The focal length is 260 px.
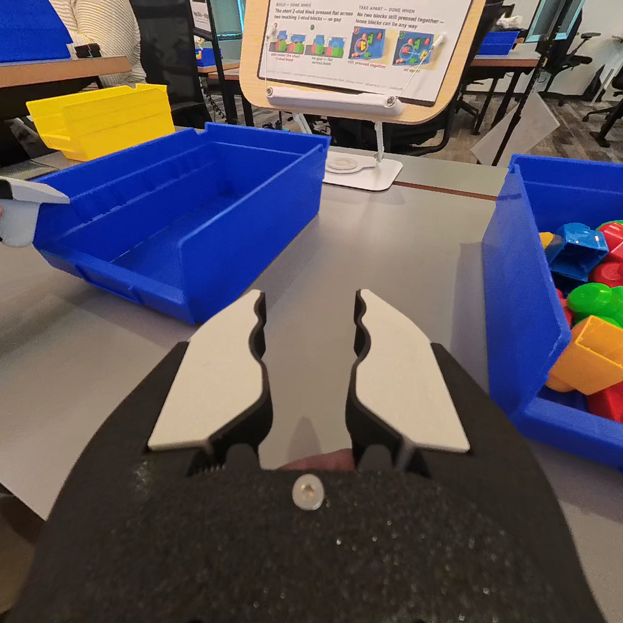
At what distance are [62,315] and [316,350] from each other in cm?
26.8

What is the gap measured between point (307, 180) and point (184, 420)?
32.5 centimetres

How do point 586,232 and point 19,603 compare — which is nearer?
point 19,603

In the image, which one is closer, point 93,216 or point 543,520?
point 543,520

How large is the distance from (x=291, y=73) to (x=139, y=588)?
0.551 m

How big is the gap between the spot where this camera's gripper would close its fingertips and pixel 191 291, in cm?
11.7

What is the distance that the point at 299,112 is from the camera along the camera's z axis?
423mm

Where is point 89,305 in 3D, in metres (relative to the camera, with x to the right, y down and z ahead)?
(-0.240, -0.007, 0.282)

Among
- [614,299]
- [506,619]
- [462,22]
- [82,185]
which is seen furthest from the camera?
[462,22]

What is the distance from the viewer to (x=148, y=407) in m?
0.069

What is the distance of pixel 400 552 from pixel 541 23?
204.2cm

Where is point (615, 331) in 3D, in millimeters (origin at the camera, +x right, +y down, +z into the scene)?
(202, 13, 174)

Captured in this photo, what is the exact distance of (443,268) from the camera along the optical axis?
31.9cm

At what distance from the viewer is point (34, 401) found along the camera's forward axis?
8.24 inches

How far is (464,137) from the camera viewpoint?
315.7cm

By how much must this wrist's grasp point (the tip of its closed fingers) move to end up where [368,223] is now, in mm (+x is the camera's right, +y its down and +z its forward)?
(86, -125, 253)

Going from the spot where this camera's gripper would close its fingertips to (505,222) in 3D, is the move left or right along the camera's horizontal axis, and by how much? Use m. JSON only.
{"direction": "right", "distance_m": 0.194}

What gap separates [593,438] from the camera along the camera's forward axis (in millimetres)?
140

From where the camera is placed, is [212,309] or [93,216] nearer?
[212,309]

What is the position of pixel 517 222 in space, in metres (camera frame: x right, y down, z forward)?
(0.174, -0.075, 0.221)

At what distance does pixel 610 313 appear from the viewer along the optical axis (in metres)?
0.200

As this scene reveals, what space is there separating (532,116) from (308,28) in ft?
6.896

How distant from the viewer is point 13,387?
0.217 metres

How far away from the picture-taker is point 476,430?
6.4 cm

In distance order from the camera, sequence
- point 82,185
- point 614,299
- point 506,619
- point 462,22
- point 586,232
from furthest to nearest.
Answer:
1. point 462,22
2. point 82,185
3. point 586,232
4. point 614,299
5. point 506,619

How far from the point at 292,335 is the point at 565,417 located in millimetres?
196

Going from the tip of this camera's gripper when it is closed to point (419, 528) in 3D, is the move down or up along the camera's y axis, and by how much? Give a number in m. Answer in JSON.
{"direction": "down", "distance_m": 0.047}
